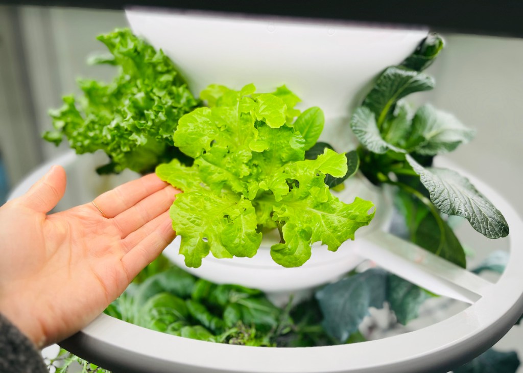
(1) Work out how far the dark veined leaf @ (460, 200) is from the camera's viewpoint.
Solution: Roughly 66.2 centimetres
